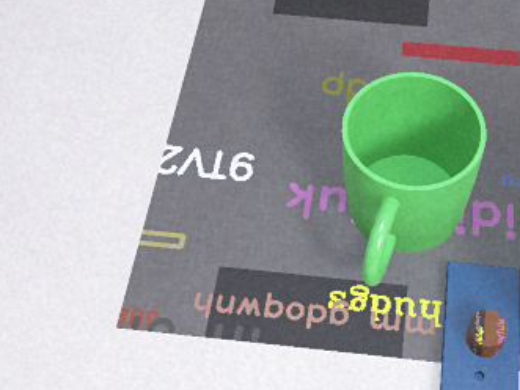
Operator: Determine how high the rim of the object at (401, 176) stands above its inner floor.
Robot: 0.08 meters
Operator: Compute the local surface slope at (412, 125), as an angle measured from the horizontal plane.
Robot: 86 deg
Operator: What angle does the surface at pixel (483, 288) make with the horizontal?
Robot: 0 deg
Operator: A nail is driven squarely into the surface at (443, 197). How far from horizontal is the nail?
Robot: 1 deg
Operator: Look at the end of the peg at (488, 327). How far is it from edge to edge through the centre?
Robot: 0.02 meters
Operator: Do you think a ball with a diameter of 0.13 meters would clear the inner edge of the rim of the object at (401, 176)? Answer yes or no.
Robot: no
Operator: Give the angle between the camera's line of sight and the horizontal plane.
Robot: 59 deg
